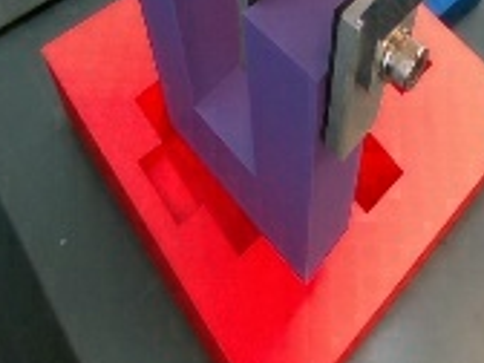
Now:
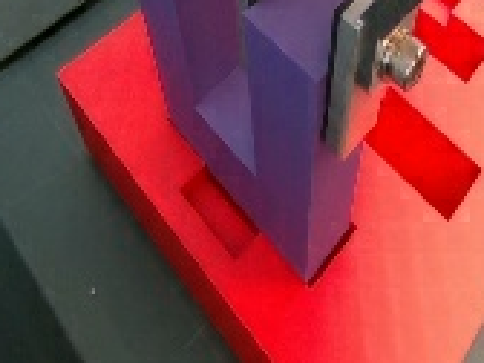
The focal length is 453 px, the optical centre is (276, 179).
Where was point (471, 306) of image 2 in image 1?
[374, 287]
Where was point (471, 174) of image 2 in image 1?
[393, 175]
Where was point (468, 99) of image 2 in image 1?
[401, 109]
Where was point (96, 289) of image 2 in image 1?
[65, 241]
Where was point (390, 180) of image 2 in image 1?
hidden
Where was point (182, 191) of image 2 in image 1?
[140, 163]
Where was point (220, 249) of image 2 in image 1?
[166, 215]
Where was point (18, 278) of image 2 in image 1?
out of view
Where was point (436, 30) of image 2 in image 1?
hidden
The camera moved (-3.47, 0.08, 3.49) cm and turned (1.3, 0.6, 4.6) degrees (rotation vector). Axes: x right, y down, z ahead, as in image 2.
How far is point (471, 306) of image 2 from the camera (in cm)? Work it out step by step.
Same point in image 1: (374, 287)
Lens distortion: small, but non-square pixels can throw off triangulation
Depth by eye ≈ 20.2 cm
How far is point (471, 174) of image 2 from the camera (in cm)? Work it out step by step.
Same point in image 1: (393, 175)
Lens distortion: small
Without the rotation = (393, 175) rotated by (-1.3, -0.6, -4.6) degrees = (388, 176)
Parallax in x = 388 - 471 = -83 px
Pixels from centre = 388 - 276 = 112 px
Depth = (focal length × move right - pixels from centre × move ahead) / parallax = (453 × (-3.47) - 112 × 3.49) / (-83) = (-1571.91 - 390.88) / (-83) = -1962.79 / (-83) = 23.6 cm
